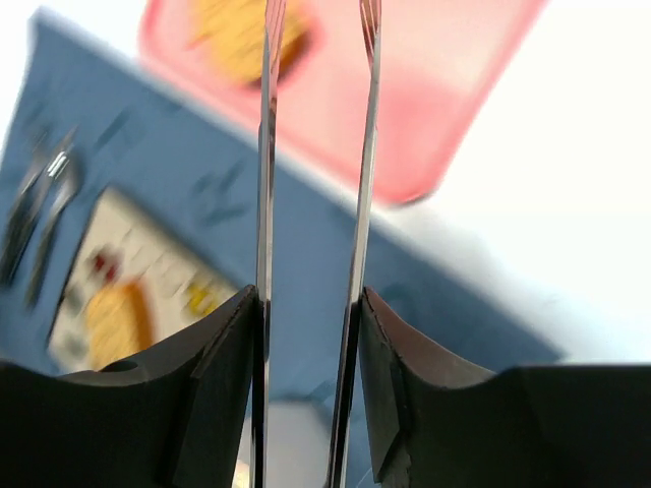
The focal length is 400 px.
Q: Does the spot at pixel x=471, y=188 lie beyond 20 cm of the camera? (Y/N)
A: Y
